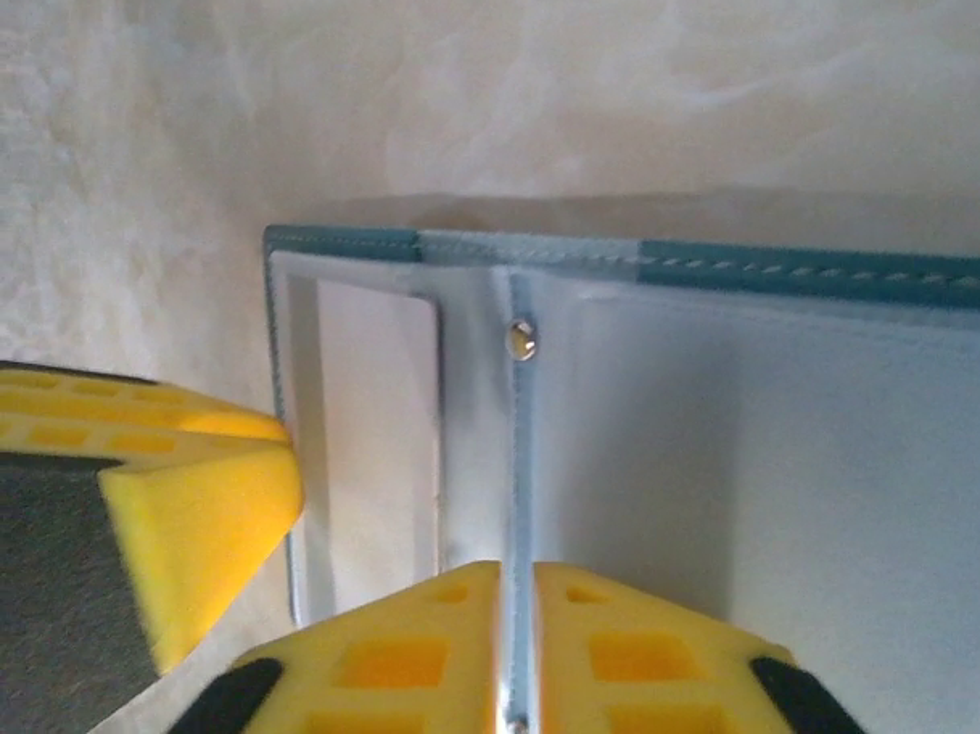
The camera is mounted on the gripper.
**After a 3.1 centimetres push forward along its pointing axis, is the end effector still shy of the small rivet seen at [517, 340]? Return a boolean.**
False

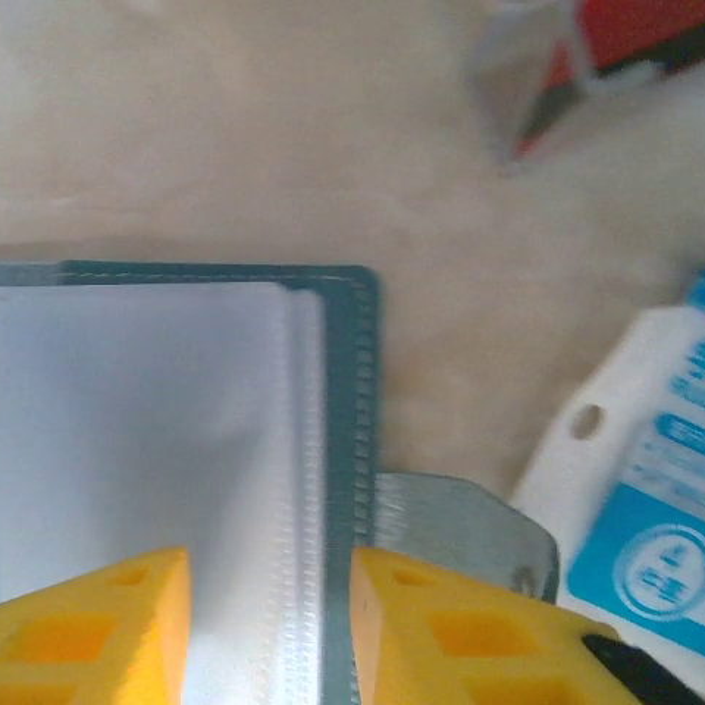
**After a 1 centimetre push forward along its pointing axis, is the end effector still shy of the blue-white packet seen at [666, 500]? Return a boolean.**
True

